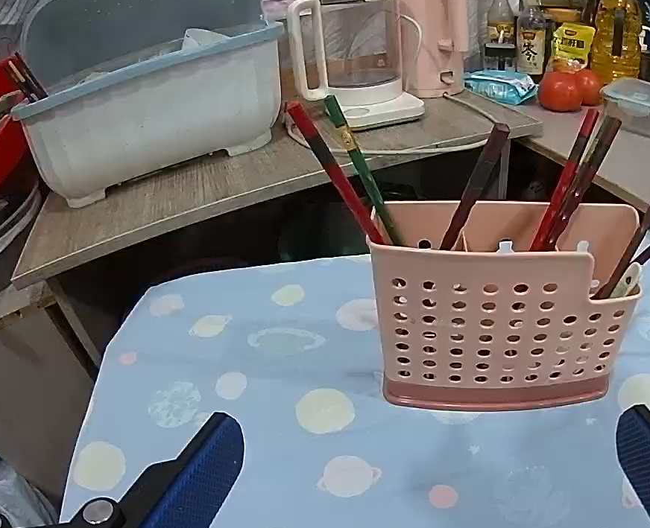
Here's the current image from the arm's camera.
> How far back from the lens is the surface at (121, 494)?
About 0.310 m
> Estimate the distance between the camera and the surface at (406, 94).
About 0.733 m
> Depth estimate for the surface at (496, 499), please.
About 0.265 m
